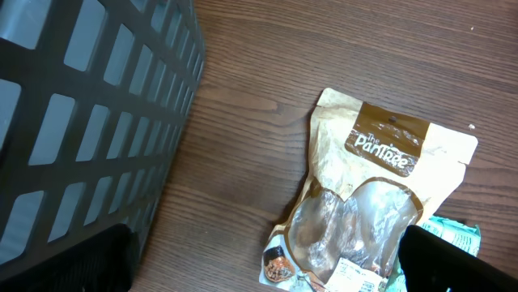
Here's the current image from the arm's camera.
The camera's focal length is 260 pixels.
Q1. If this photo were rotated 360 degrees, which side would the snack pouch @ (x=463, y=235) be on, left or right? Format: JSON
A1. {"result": "right"}

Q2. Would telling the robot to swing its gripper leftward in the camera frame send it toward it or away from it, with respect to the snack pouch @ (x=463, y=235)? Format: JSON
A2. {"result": "away from it"}

